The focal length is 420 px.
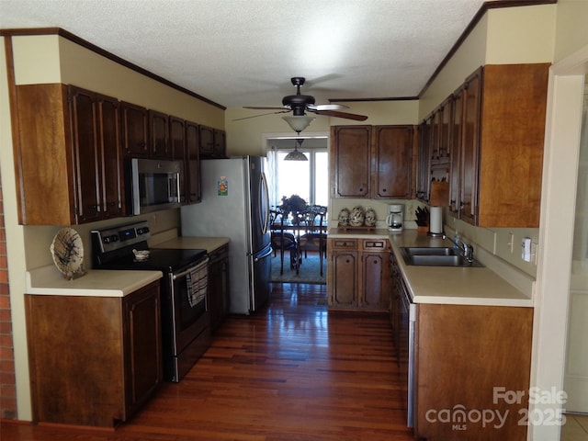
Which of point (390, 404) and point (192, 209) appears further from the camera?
point (192, 209)

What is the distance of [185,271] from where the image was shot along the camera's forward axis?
10.7 ft

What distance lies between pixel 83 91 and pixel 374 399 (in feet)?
9.14

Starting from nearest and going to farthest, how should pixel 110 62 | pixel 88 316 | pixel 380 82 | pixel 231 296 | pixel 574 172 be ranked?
pixel 574 172 → pixel 88 316 → pixel 110 62 → pixel 380 82 → pixel 231 296

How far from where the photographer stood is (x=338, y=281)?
4.70 m

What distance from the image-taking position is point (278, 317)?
459 cm

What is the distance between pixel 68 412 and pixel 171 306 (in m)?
0.89

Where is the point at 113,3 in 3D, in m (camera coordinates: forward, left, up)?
(2.10, 0.90, 1.08)

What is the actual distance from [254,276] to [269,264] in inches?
22.9

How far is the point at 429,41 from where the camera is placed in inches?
108

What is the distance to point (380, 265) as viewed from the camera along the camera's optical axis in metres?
4.57

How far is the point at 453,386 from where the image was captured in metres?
2.36

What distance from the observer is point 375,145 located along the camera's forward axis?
15.6 feet

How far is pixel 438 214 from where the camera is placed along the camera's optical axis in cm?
438

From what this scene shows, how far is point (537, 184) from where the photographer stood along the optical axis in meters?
2.14

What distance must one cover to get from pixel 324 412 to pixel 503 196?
1747 millimetres

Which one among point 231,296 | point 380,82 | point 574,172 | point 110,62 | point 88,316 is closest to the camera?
point 574,172

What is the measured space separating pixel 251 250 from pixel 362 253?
1213 millimetres

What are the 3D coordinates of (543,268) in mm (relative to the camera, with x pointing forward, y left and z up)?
(2123, -1258, -243)

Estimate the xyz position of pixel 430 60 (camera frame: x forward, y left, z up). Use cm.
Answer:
(319, -103, 121)

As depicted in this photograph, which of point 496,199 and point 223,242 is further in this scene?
point 223,242

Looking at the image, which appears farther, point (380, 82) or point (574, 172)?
point (380, 82)

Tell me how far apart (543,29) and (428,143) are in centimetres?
185
